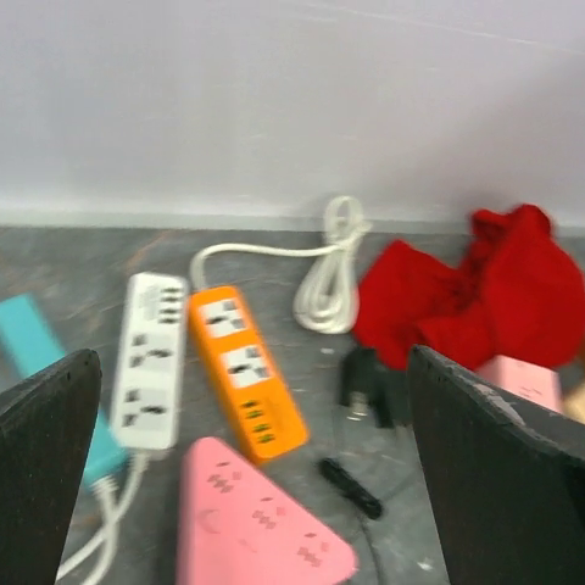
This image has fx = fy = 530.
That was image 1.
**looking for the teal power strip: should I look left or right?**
Left.

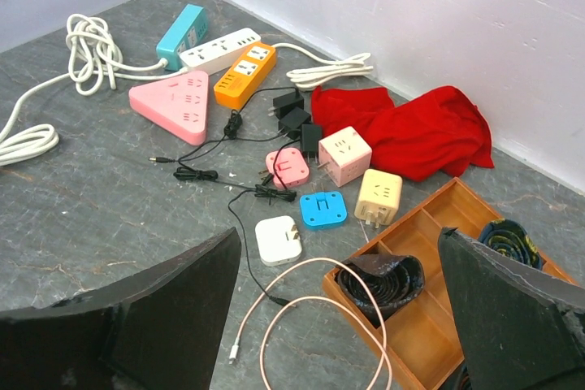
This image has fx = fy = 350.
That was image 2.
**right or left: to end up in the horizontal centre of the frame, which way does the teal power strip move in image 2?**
Right.

